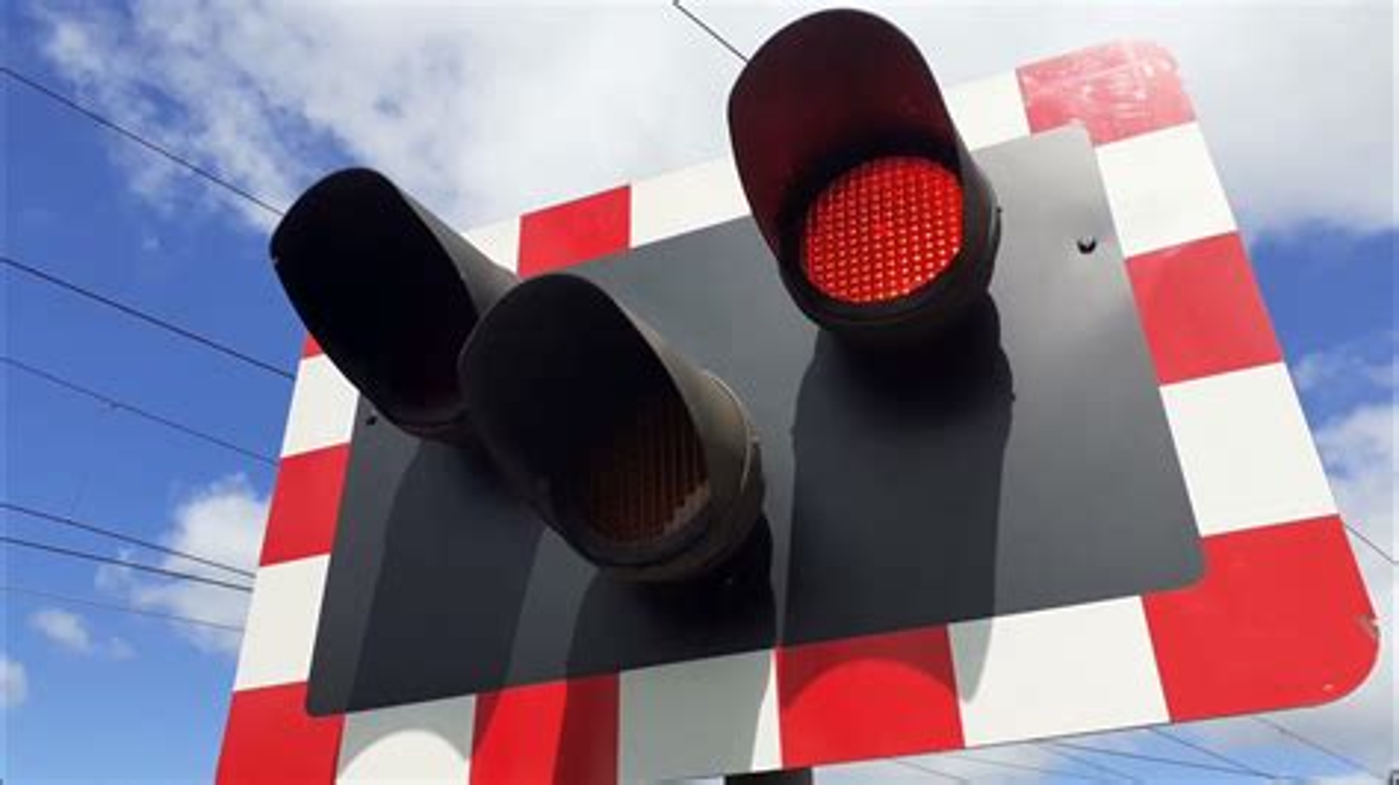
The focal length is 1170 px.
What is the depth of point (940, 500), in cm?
122.5
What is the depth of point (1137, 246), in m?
1.291
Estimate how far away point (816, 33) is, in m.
1.207
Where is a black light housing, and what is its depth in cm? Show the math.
Position in the image: (863, 181)
Endpoints: (795, 22), (931, 334)
Size in pixels = sqrt((931 - 795)**2 + (334 - 22)**2) = 340 px
Real size ~ 36.0 cm
Depth = focal length * real size / size in pixels = 1170 * 36.0 / 340 = 123.9 cm
